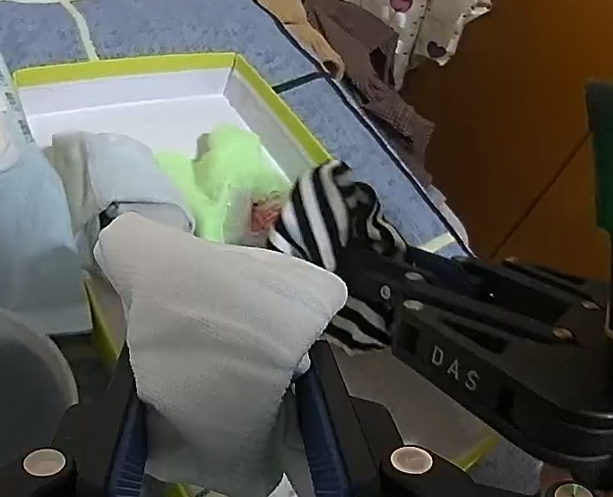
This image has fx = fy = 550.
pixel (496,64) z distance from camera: 96.6 centimetres
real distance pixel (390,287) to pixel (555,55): 86.5 centimetres
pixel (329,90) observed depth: 39.5 centimetres
